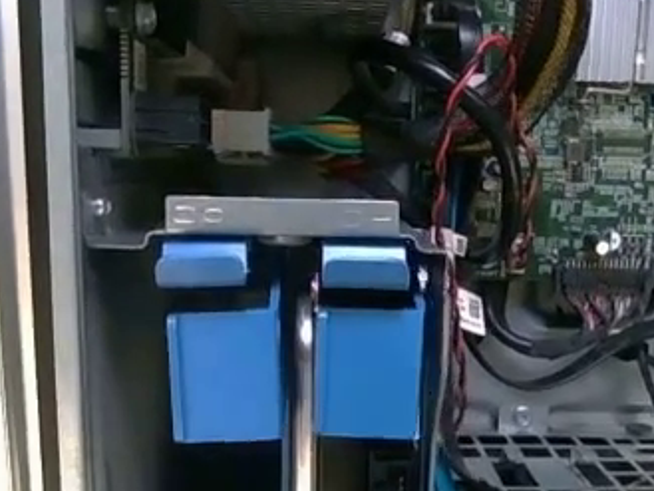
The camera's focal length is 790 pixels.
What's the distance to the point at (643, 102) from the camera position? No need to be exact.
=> 0.29 meters
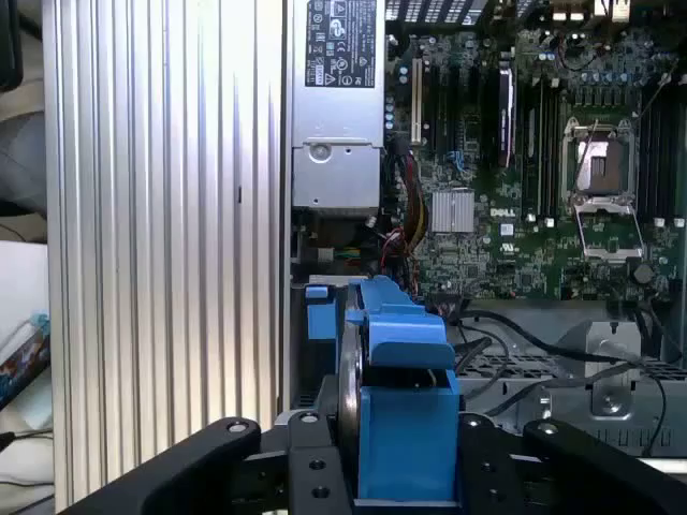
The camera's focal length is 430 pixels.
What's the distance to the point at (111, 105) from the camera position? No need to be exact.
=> 0.47 meters
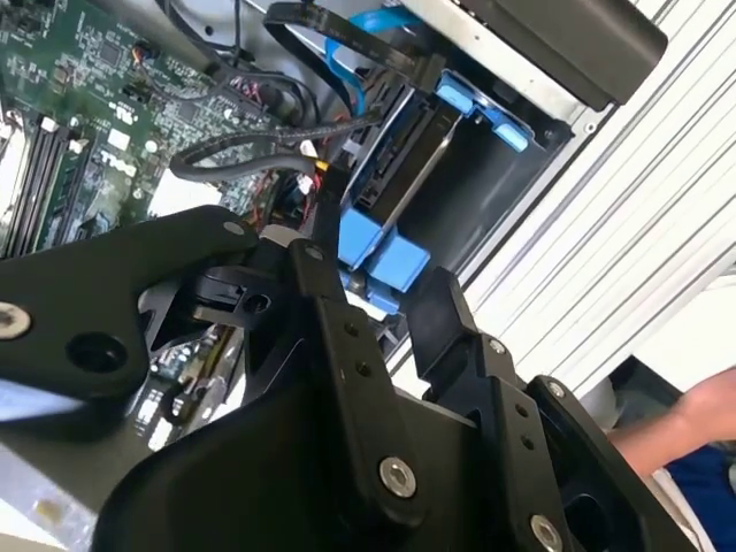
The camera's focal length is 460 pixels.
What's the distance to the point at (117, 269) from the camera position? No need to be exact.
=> 0.08 meters
